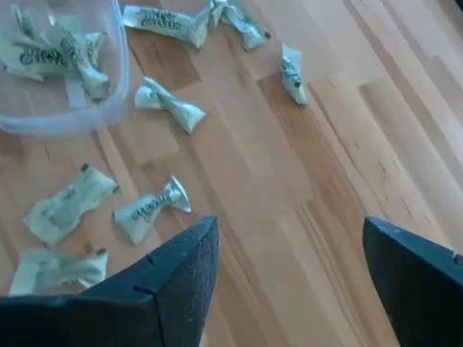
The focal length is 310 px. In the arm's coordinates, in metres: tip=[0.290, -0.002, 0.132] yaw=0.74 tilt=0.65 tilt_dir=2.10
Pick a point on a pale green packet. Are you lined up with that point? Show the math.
Pale green packet: pixel (154, 97)
Where the gripper would land if lowered vertically: (249, 247)
Gap right in the image ≈ -0.082 m
Gap up in the image ≈ 0.118 m
Image right, in the arm's axes = (cos(yaw), sin(yaw)) = (cos(0.74), sin(0.74)) = (0.738, 0.674)
Image up, in the arm's axes = (-sin(yaw), cos(yaw)) = (-0.674, 0.738)
Move = gap right · image right + gap up · image up = -0.082 · (0.738, 0.674) + 0.118 · (-0.674, 0.738) = (-0.140, 0.032) m
New position = tip + move = (0.290, -0.002) + (-0.140, 0.032) = (0.150, 0.030) m
Distance to move = √((-0.140)² + 0.032²) = 0.144 m
Lined up (within 0.02 m)? 0.144 ≥ 0.02, so no
